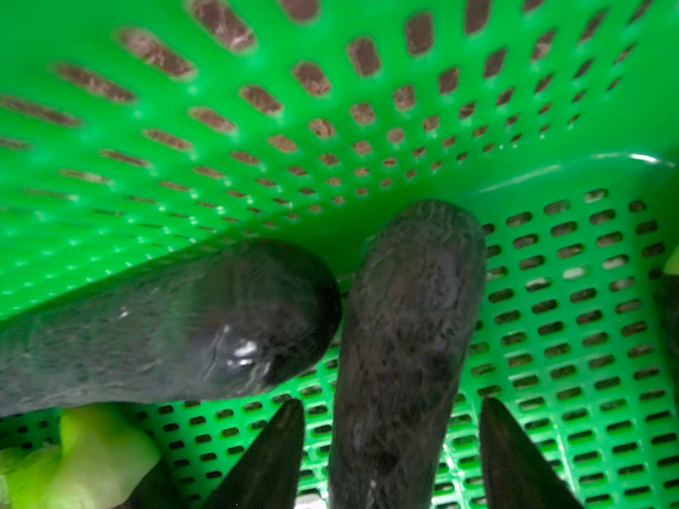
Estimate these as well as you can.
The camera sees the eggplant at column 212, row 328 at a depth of 0.079 meters.
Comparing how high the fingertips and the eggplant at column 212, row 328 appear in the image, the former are lower.
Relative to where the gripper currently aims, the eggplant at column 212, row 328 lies 0.044 meters left and 0.033 meters up.
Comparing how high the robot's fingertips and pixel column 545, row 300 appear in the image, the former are lower.
